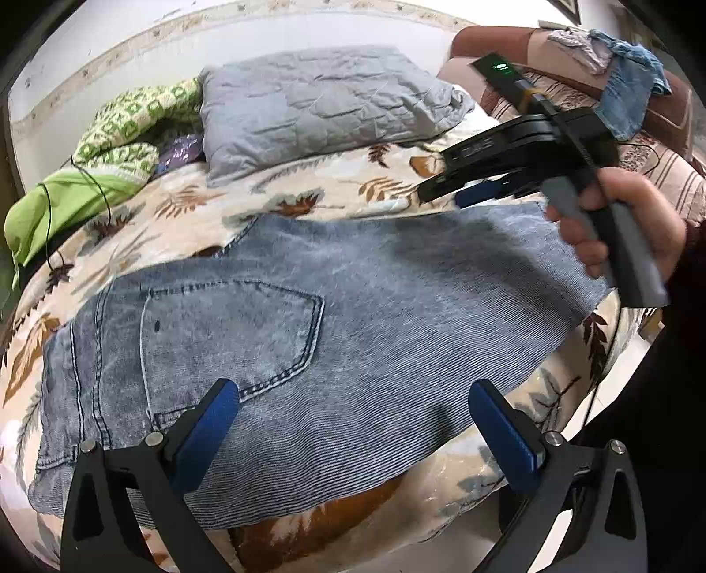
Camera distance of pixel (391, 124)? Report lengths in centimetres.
50.4 cm
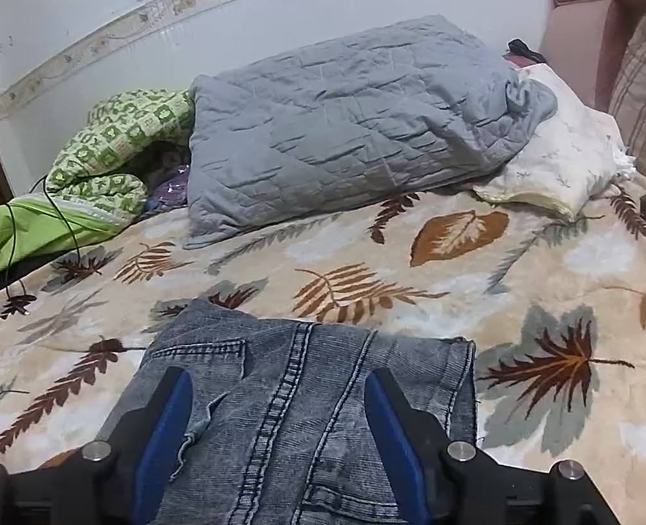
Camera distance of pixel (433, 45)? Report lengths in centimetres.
62.8 cm
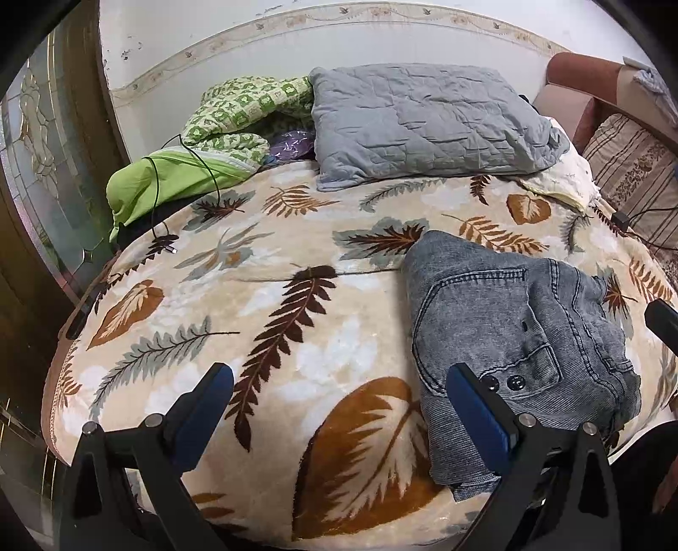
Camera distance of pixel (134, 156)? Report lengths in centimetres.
77.0 cm
